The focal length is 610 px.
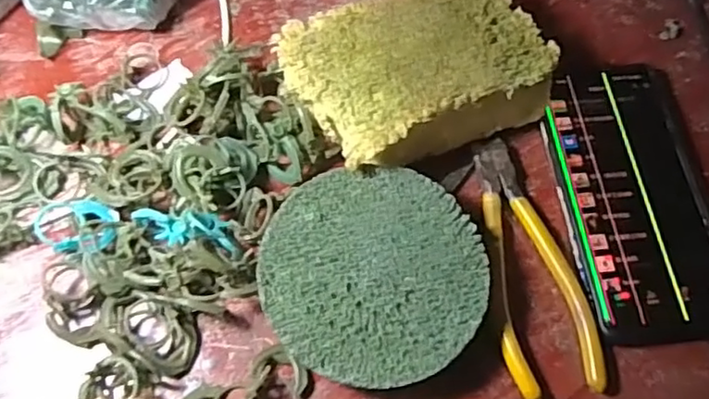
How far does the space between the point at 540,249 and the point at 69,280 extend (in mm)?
247

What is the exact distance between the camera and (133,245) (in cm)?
31.0

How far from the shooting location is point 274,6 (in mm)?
401

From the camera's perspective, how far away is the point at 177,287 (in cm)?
29.1

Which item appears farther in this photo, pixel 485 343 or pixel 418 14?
pixel 418 14

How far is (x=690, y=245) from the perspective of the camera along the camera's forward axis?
326 mm

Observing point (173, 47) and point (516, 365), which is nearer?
point (516, 365)

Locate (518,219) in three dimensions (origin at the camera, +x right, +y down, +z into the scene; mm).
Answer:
(90, 11, 335)

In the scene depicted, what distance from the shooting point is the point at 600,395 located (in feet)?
0.985

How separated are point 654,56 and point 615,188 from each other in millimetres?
110

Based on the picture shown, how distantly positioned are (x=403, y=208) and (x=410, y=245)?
0.020m

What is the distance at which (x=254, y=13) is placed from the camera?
0.397 m

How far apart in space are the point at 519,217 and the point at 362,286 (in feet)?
0.331

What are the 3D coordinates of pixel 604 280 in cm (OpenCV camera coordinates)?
(12.9, 4.2, 31.7)

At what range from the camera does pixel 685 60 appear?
1.292ft

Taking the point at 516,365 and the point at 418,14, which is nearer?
the point at 516,365

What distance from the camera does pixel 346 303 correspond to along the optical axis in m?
0.289

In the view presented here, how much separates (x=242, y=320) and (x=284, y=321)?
3.7 cm

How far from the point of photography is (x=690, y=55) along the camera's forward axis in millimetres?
396

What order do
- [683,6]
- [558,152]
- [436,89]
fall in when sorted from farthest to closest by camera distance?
[683,6]
[558,152]
[436,89]

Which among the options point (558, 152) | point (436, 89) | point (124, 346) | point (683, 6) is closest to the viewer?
point (124, 346)

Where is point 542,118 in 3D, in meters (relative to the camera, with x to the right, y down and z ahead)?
(0.110, -0.048, 0.359)

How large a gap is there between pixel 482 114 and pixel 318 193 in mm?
99
